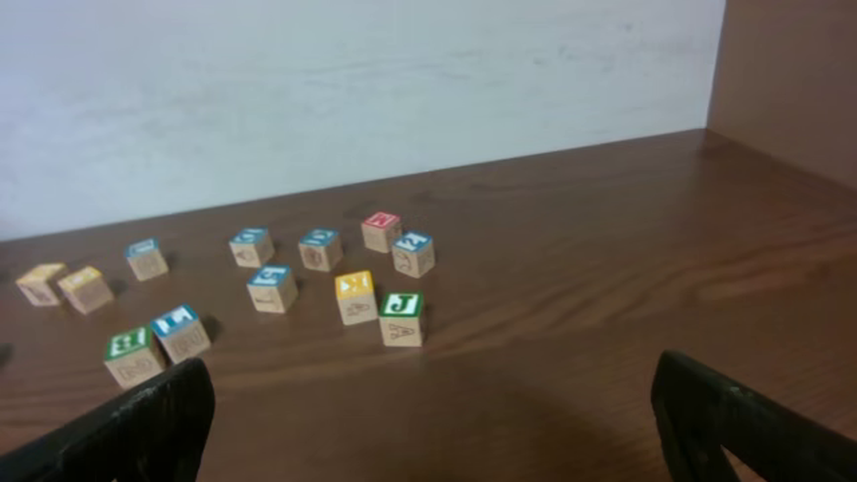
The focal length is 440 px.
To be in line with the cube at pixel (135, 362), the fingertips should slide 21.7 cm left.
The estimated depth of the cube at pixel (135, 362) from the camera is 32.2 cm.
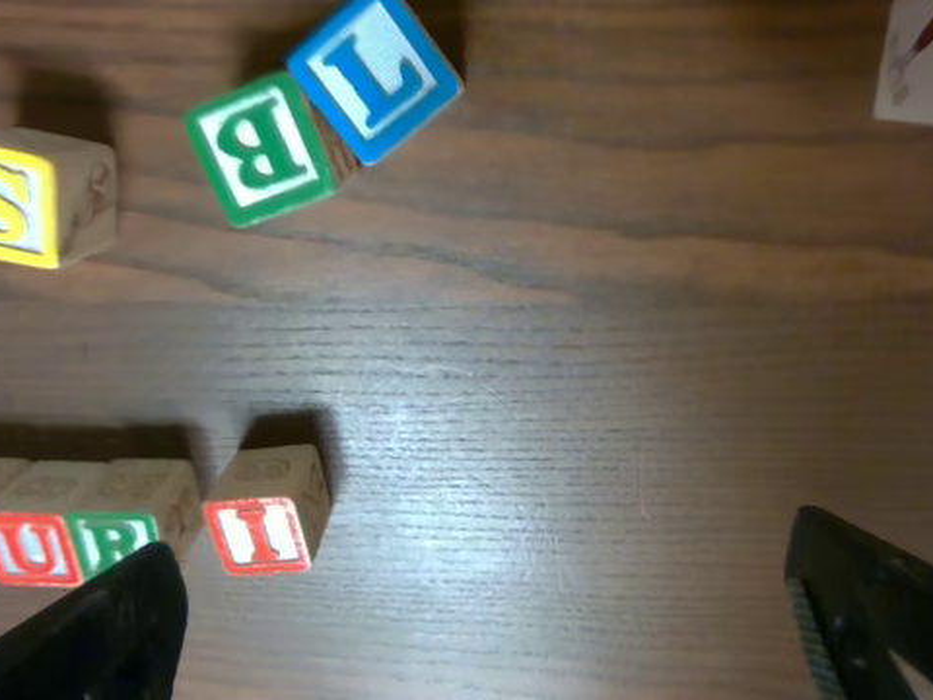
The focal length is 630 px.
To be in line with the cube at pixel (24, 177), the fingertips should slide 11.2 cm left.
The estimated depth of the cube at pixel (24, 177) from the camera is 15.8 cm.
